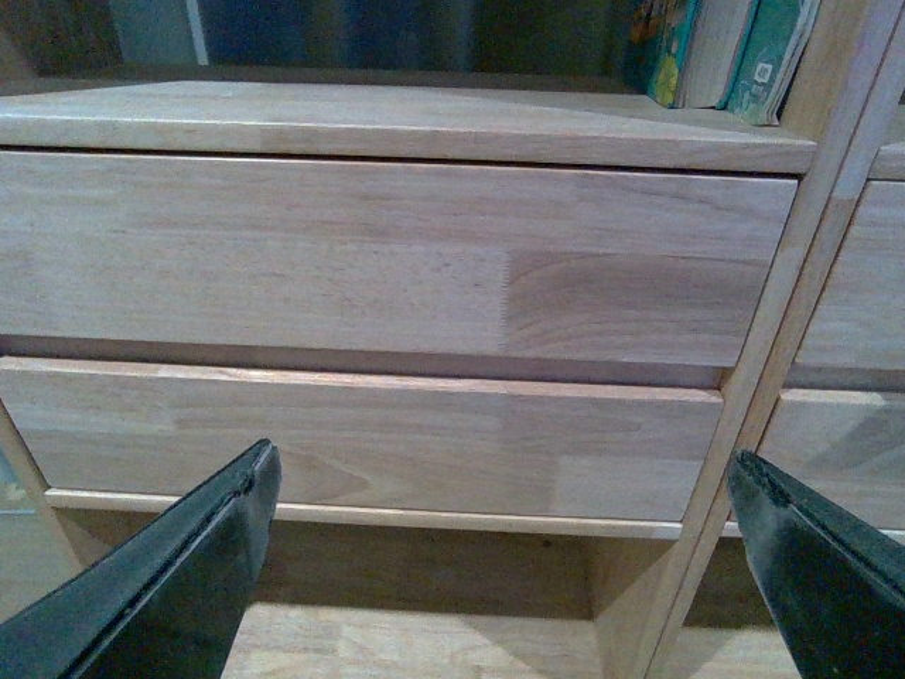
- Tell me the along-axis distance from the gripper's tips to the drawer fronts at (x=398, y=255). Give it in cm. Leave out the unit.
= 26.5
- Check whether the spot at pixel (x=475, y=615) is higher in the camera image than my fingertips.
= no
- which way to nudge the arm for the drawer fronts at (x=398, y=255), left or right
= left
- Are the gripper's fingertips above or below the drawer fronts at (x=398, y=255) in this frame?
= below
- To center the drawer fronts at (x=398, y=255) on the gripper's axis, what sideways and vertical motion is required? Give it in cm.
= 4.3 to the left, 6.0 down
